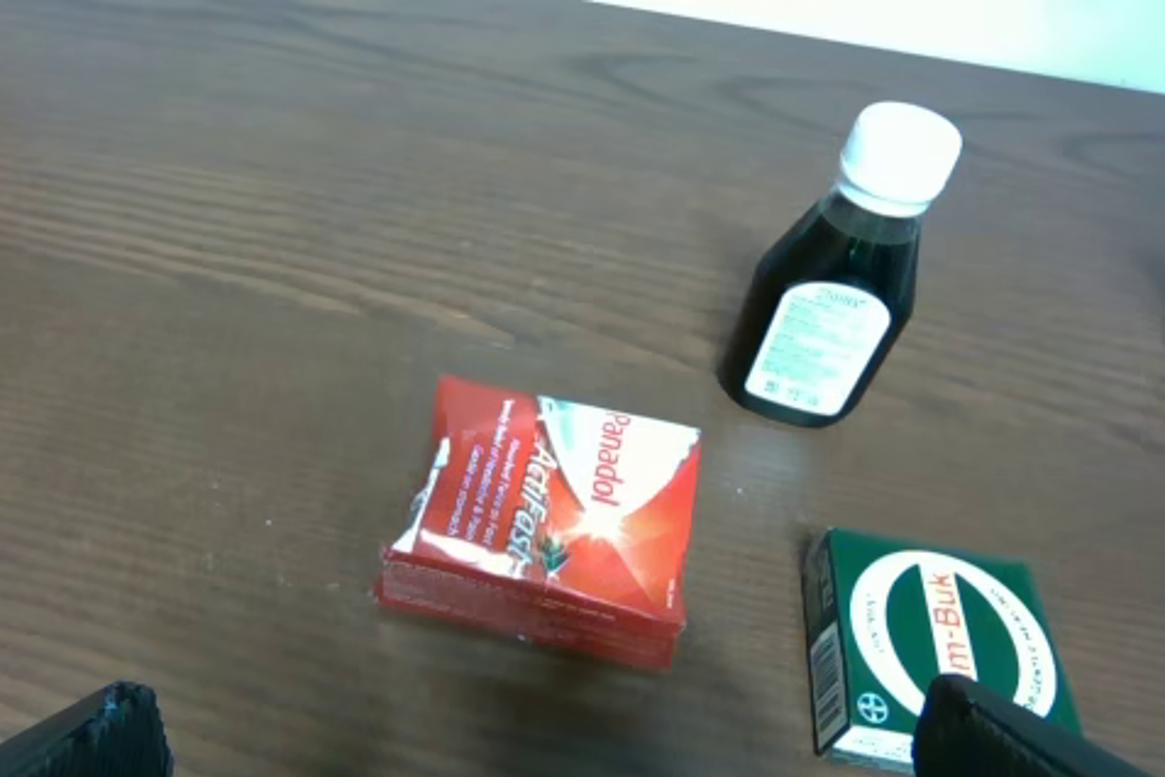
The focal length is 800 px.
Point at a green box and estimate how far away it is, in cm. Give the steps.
Position in the image: (919, 612)
Edge pixels: (810, 654), (1049, 637)
Apparent size = √((1049 − 810)² + (654 − 637)²) = 240 px
Physical size ≈ 6.4 cm
Distance from the camera = focal length × physical size ÷ apparent size = 800 × 6.4 ÷ 240 = 21.3 cm
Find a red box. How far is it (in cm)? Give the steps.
Position in the image: (540, 550)
Edge pixels: (424, 490), (686, 552)
Apparent size = √((686 − 424)² + (552 − 490)²) = 269 px
Physical size ≈ 7.5 cm
Distance from the camera = focal length × physical size ÷ apparent size = 800 × 7.5 ÷ 269 = 22.3 cm
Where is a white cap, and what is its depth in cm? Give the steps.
Position in the image: (902, 145)
Edge pixels: (874, 210), (921, 108)
Apparent size = √((921 − 874)² + (210 − 108)²) = 112 px
Physical size ≈ 3.4 cm
Distance from the camera = focal length × physical size ÷ apparent size = 800 × 3.4 ÷ 112 = 24.3 cm
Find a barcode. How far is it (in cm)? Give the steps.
Position in the image: (826, 646)
Edge pixels: (823, 632), (831, 737)
Apparent size = √((831 − 823)² + (737 − 632)²) = 105 px
Physical size ≈ 2.8 cm
Distance from the camera = focal length × physical size ÷ apparent size = 800 × 2.8 ÷ 105 = 21.3 cm
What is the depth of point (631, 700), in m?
0.224
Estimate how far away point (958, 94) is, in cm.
50.0
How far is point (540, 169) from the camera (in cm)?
39.6
